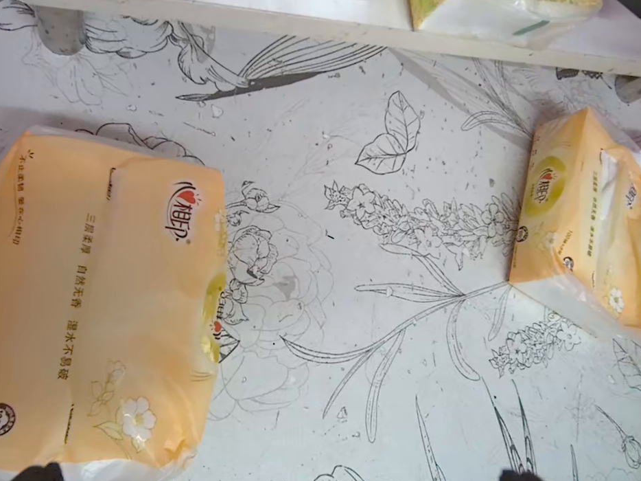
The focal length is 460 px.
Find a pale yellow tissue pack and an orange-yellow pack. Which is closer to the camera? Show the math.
Pale yellow tissue pack: pixel (77, 346), depth: about 18.2 cm
Orange-yellow pack: pixel (589, 211), depth: about 31.5 cm
Depths: 18.2 < 31.5
Answer: pale yellow tissue pack
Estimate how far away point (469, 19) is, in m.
0.244
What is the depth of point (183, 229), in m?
0.205
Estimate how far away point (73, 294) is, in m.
0.187
